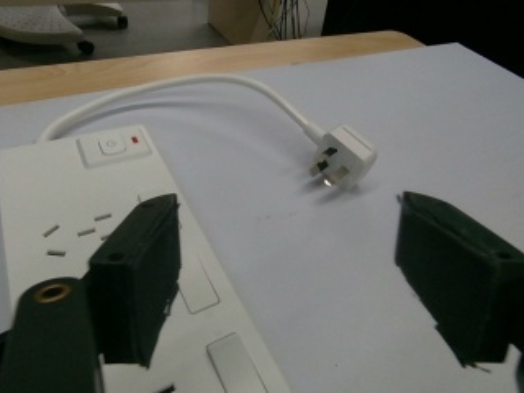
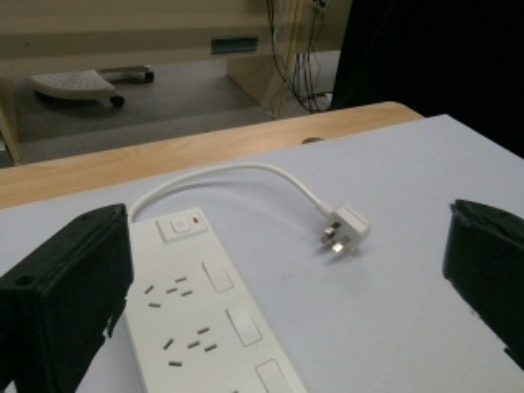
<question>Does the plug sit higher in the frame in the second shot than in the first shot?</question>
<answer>no</answer>
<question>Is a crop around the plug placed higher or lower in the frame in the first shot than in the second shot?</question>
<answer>higher</answer>
